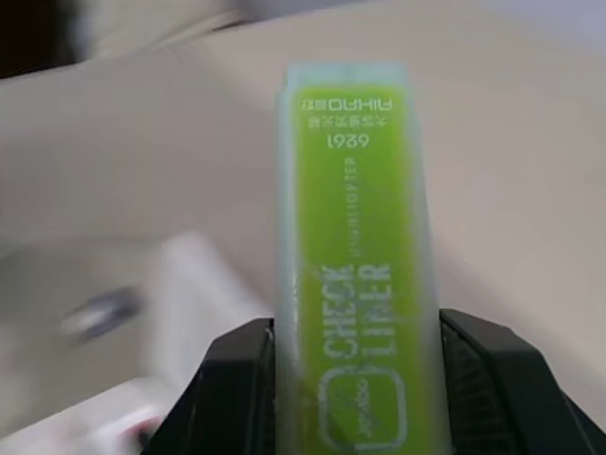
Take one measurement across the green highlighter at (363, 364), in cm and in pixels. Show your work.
Actual span ≈ 2.3 cm
Endpoints: (277, 364), (441, 364)
Span in the image = 441 − 277 = 164 px
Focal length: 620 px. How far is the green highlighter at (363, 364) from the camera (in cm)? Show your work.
Distance = focal length × actual span / span in the image = 620 × 2.3 / 164 = 8.7 cm
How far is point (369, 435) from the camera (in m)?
0.083
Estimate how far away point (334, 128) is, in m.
0.108
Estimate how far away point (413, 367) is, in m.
0.087
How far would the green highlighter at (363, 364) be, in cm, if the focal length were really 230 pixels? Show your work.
Distance = focal length × actual span / span in the image = 230 × 2.3 / 164 = 3.2 cm
